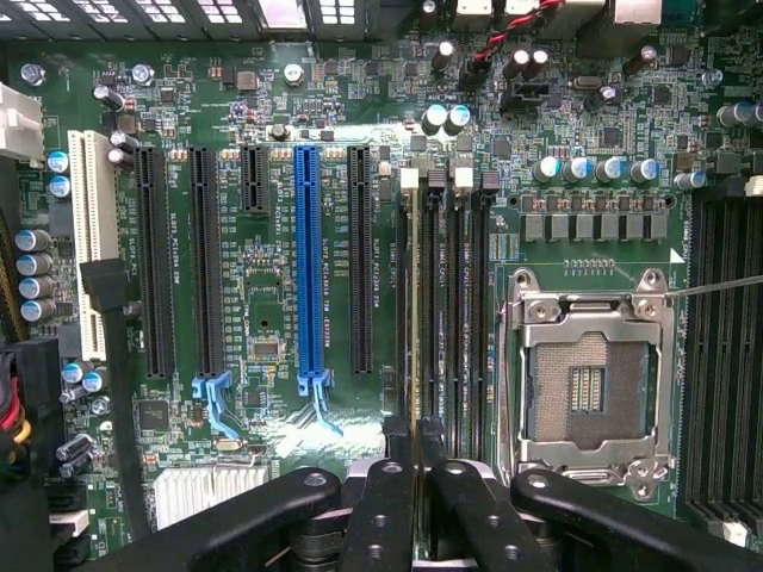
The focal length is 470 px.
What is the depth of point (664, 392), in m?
0.202
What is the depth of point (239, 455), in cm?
19.8
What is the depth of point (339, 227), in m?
0.191
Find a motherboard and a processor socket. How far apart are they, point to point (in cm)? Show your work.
Motherboard: at (361, 232), depth ≈ 18.9 cm
Processor socket: at (587, 398), depth ≈ 20.0 cm
Difference in the image plane ≈ 11.9 cm
Depth difference = 20.0 - 18.9 = 1.1 cm
Straight-line distance = sqrt(difference in the image plane^2 + depth difference^2) = sqrt(11.9^2 + 1.1^2) = 12.0 cm
